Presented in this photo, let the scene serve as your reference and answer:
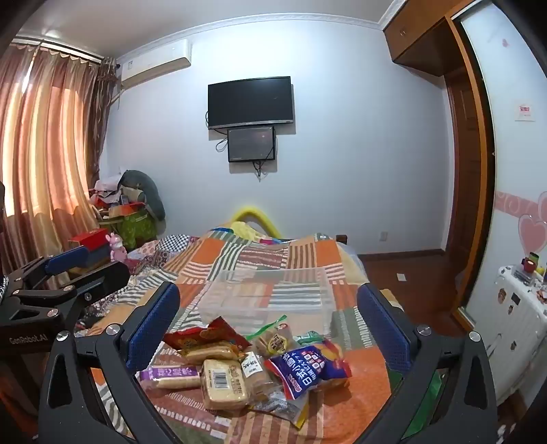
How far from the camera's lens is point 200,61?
1482 mm

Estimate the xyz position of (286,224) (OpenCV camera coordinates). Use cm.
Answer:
(17.1, -2.2, 185.7)

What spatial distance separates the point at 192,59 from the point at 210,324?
7.372 feet

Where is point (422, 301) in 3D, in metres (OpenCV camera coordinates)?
(1.134, 0.545, 1.168)

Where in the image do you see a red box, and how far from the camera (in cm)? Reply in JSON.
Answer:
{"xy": [89, 239], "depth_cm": 92.1}

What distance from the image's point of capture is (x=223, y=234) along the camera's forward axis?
3.475 ft

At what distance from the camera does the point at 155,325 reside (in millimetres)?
80

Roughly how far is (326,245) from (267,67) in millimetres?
1630

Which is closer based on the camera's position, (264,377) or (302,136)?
(264,377)

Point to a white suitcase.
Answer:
(516, 314)

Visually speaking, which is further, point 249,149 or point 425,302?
point 249,149

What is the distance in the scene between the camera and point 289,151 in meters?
1.68

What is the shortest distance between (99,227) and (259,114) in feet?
5.66

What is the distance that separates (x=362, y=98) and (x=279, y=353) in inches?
78.06

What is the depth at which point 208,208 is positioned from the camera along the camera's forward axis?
6.118 ft

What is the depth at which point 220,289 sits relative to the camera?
1.844 feet

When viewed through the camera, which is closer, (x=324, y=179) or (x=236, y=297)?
(x=236, y=297)

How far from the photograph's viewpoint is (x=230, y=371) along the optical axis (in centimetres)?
24.0

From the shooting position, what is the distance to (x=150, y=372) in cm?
22.3
